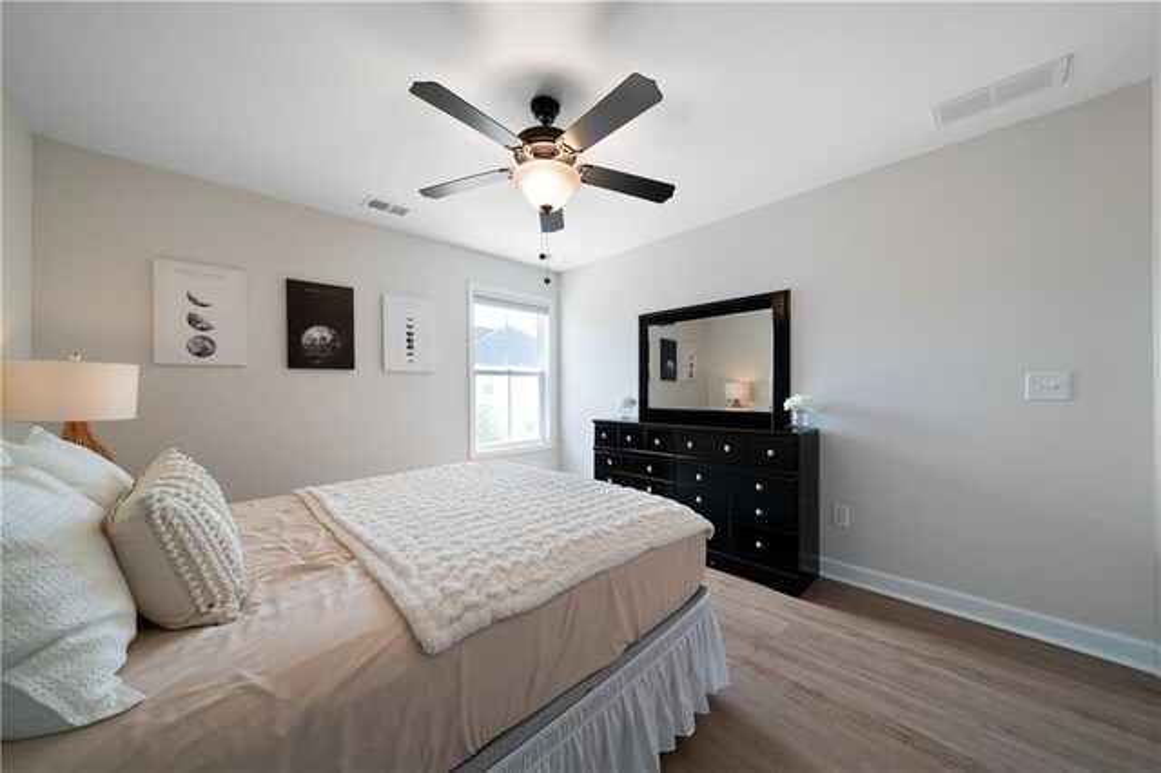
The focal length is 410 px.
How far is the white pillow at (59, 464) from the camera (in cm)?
111.1
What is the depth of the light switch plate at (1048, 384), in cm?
201.8
